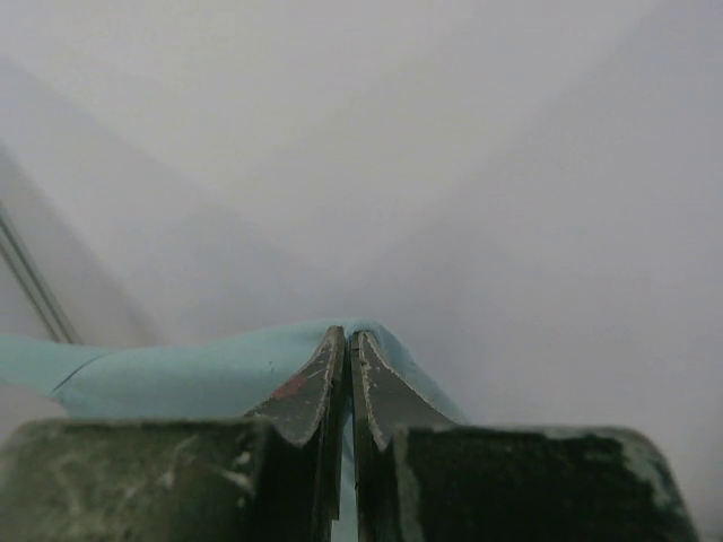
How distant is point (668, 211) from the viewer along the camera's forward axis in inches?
17.90

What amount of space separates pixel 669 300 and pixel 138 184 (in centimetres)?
72.2

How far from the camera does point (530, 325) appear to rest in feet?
1.868

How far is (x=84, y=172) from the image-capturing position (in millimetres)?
679

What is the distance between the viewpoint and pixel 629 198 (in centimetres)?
46.0

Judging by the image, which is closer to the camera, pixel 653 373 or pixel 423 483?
pixel 423 483

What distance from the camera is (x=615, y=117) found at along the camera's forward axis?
0.435 m

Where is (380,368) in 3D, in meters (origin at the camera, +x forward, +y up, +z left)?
(0.104, -0.022, -0.004)

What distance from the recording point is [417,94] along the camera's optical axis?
484mm

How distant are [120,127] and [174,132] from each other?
0.090 metres

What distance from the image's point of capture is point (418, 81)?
0.479m

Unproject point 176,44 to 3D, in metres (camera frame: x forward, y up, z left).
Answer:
(0.542, 0.285, 0.229)

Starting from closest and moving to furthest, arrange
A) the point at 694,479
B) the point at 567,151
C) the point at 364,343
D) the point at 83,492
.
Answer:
the point at 83,492
the point at 364,343
the point at 567,151
the point at 694,479

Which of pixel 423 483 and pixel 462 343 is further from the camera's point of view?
pixel 462 343

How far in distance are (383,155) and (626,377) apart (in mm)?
418

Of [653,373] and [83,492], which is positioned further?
[653,373]

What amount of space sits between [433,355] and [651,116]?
39.0cm

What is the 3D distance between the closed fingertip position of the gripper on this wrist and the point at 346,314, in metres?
0.512

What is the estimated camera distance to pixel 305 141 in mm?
545

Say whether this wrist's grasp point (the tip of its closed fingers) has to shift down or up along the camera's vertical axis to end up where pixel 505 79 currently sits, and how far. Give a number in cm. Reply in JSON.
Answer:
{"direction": "up", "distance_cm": 22.1}

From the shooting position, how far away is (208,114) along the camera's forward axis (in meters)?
0.568

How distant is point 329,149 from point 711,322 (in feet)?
1.583

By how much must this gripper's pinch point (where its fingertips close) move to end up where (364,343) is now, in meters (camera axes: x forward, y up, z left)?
(-0.026, 0.001, -0.005)

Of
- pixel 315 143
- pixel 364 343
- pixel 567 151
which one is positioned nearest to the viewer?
pixel 364 343

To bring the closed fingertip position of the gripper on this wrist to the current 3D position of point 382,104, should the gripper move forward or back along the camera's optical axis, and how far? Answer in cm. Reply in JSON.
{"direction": "forward", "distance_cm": 34.9}

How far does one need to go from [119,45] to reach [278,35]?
8.94 inches

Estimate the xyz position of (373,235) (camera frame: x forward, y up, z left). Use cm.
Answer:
(57.9, 5.1, -1.6)
